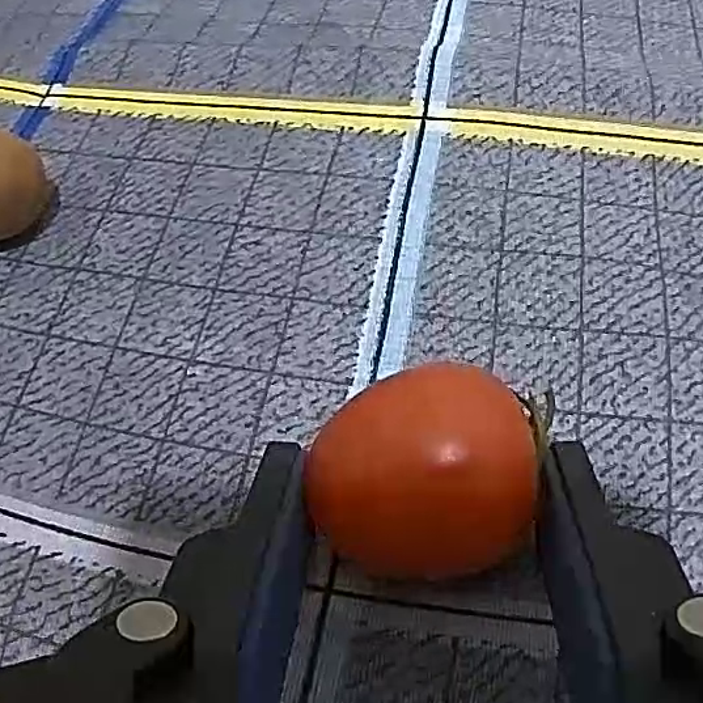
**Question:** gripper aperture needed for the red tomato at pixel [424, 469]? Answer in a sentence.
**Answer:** The physical width of the red tomato at pixel [424, 469] comes out to 0.032 metres.

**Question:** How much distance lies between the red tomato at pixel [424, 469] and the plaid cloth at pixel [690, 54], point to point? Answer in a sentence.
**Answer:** As the crow flies, the red tomato at pixel [424, 469] to the plaid cloth at pixel [690, 54] is 0.148 metres.

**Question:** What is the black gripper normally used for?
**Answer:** Grasping and holding objects.

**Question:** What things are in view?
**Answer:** A red tomato, a black two-fingered gripper, a rounded brown object at the left edge, and a gray checked cloth with colored stripes.

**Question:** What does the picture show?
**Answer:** A black gripper has its two fingers on either side of a red tomato on a gray checked cloth with yellow, white and blue stripes, with a rounded brown object partly visible at the left.

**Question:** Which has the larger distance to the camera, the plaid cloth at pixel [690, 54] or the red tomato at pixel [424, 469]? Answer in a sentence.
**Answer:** Of the plaid cloth at pixel [690, 54] and the red tomato at pixel [424, 469], the one with the larger depth is the plaid cloth.

